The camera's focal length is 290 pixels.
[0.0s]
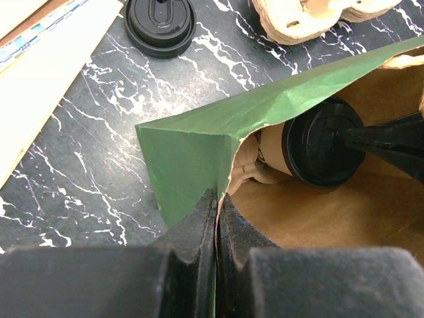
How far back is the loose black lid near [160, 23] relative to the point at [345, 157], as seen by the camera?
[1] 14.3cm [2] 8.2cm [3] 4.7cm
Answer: [2]
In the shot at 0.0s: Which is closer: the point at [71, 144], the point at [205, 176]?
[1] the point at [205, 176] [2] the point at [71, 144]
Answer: [1]
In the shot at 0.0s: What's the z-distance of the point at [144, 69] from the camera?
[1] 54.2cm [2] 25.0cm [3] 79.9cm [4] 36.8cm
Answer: [4]
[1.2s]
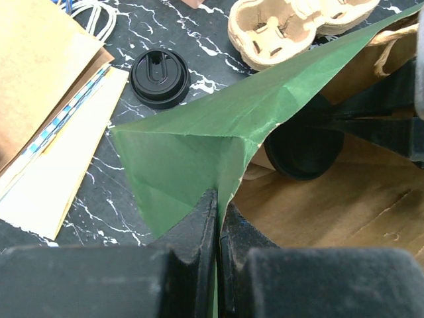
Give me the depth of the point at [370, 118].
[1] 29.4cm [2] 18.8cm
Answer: [2]
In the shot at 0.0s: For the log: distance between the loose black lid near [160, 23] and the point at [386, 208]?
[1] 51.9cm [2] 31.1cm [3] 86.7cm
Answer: [2]
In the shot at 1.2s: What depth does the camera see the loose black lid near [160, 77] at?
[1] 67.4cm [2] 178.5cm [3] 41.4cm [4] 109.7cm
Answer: [3]
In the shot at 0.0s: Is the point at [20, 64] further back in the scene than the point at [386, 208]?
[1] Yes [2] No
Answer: [1]
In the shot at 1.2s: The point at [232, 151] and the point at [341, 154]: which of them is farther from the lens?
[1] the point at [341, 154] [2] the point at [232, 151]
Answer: [1]
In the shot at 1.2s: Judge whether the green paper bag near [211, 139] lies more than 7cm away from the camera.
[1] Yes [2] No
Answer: [1]
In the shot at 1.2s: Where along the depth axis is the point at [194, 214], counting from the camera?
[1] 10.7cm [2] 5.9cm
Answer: [1]
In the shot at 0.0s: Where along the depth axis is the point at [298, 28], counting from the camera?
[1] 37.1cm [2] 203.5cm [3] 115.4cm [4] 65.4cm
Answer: [1]
